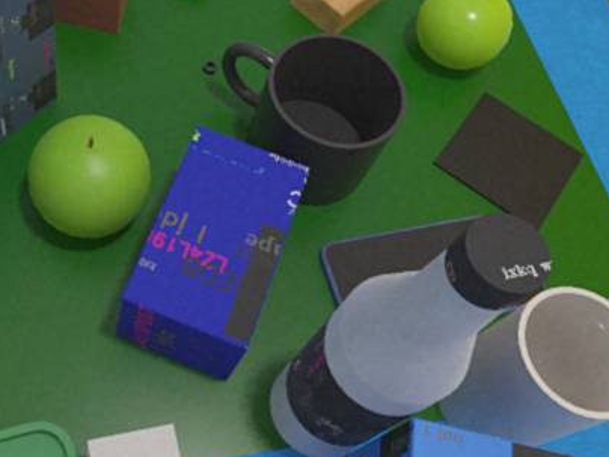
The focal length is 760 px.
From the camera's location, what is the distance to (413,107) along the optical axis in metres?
0.60

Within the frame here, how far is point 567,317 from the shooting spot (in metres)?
0.46

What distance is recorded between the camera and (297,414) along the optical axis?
1.391 feet

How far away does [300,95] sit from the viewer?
565mm

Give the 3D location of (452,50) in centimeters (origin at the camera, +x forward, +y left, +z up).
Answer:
(58.6, -10.7, 13.1)

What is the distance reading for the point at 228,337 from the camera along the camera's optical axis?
0.41m

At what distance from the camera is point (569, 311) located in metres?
0.46

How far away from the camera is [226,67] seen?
52.4cm

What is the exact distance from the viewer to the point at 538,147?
609mm

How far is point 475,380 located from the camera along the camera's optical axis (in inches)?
17.96
